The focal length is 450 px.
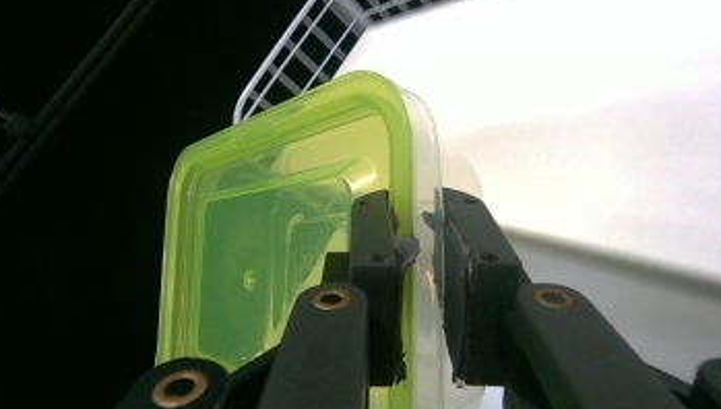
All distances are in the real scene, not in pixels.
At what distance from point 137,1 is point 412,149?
1.118 metres

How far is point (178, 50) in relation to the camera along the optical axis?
1071 millimetres

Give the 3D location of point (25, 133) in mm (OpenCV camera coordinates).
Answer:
(-690, -147, 942)

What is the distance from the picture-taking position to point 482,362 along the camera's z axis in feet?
0.257

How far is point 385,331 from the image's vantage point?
0.080 metres

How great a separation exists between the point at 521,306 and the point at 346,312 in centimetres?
2.7

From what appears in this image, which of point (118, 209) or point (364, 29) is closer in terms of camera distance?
point (364, 29)

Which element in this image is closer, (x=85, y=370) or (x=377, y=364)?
(x=377, y=364)

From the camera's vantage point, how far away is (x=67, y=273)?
1032 mm

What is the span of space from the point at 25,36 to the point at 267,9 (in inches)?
20.69

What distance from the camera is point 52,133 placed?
38.18 inches

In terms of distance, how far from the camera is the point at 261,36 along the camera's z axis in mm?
1168

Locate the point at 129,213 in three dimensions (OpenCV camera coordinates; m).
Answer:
(-0.546, 0.022, 1.077)

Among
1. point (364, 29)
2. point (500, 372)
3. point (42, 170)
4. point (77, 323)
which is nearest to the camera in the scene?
point (500, 372)

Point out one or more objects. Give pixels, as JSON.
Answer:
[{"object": "translucent lime-green rectangular plastic container", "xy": [279, 255]}]

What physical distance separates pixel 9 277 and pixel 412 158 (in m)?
1.167

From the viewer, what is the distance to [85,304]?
3.487 feet

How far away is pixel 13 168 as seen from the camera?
0.939 meters
